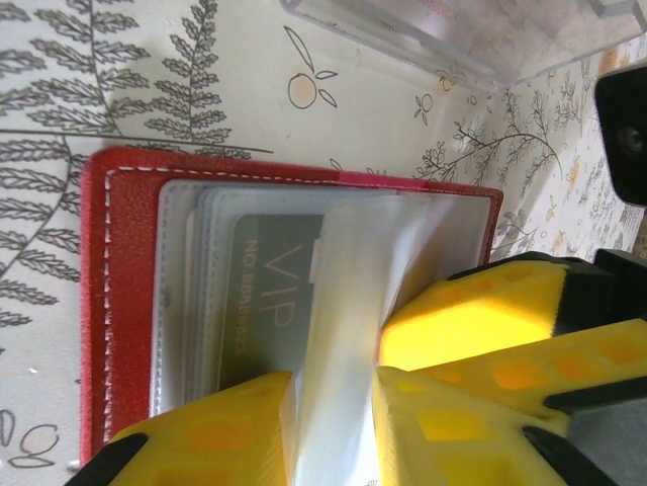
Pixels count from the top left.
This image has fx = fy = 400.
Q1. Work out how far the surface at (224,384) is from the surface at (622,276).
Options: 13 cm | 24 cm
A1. 13 cm

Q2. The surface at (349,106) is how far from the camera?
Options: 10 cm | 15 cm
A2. 10 cm

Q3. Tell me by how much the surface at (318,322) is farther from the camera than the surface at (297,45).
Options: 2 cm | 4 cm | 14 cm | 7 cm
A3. 2 cm

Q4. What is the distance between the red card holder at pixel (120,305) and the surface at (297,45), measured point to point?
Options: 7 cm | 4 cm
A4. 7 cm

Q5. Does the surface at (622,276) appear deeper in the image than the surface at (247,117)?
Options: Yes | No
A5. Yes

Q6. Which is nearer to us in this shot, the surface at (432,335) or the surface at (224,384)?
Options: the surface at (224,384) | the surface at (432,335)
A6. the surface at (224,384)

